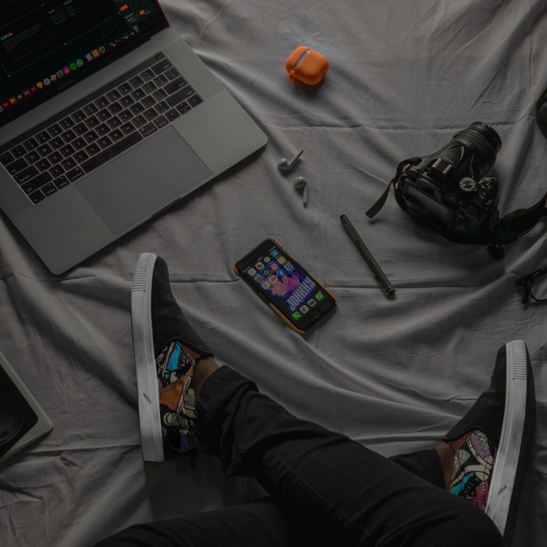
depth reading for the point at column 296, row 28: 4.7 ft
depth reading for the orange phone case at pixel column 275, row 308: 4.2 ft
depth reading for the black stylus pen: 4.2 ft
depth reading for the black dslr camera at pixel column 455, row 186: 4.1 ft
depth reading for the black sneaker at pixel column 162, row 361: 4.2 ft
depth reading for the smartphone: 4.2 ft
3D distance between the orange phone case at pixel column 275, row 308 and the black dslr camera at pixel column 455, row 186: 1.0 ft
